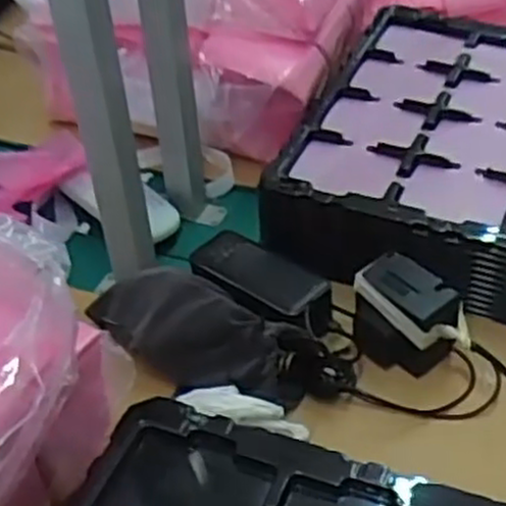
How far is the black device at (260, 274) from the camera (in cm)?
70.1
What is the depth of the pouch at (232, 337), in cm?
65.9
